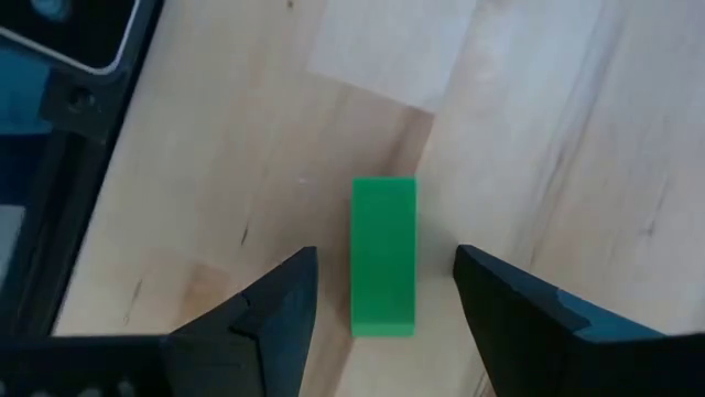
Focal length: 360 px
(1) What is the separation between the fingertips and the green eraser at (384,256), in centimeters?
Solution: About 0.8 centimeters.
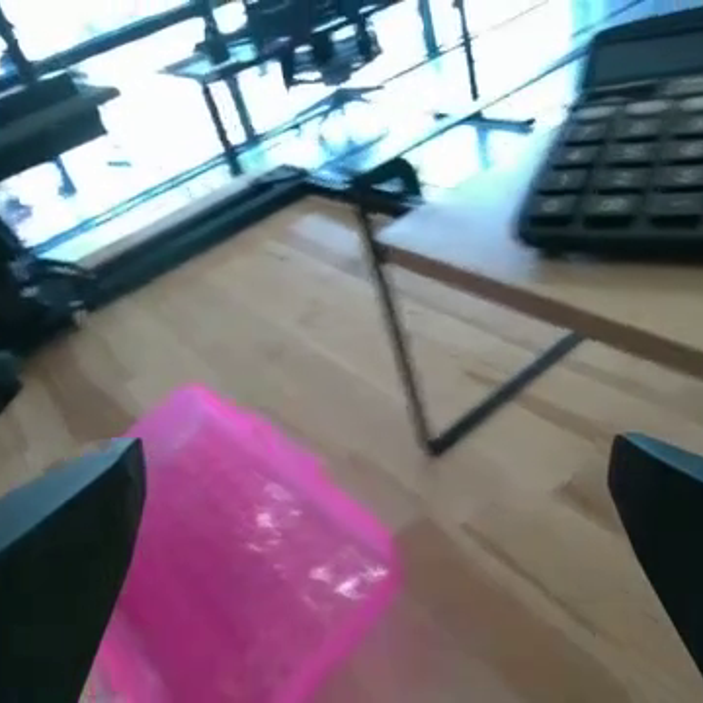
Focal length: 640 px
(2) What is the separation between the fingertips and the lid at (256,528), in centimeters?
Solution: About 27.9 centimeters.
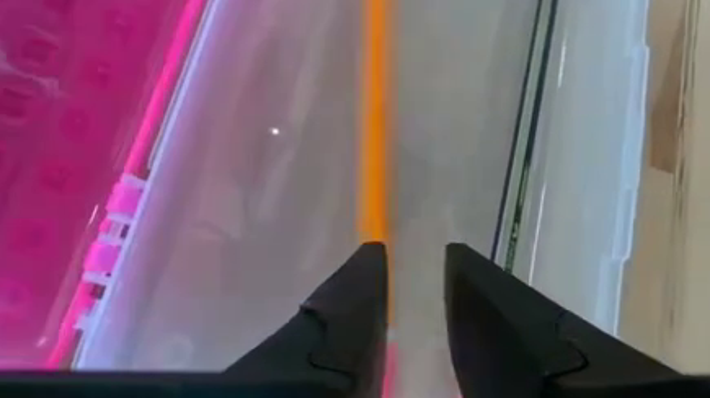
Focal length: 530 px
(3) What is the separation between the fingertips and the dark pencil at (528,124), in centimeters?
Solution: About 10.5 centimeters.
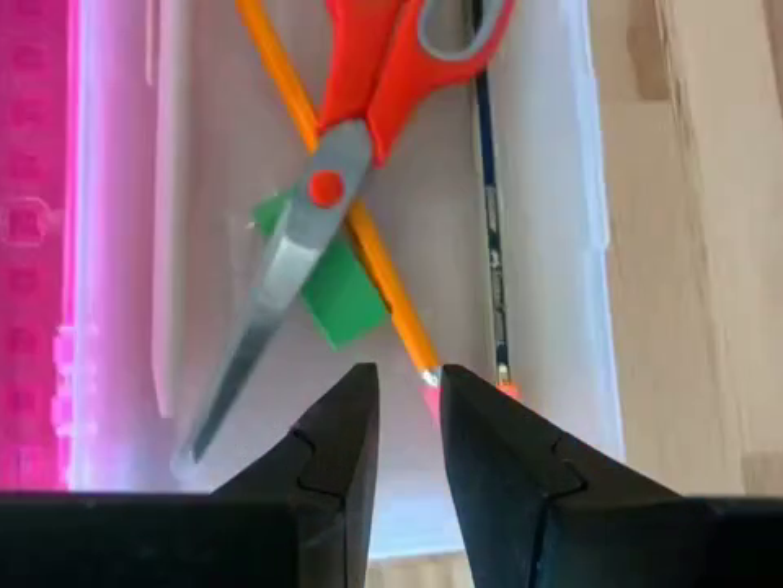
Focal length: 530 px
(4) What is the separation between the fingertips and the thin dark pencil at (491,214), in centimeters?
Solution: About 8.1 centimeters.
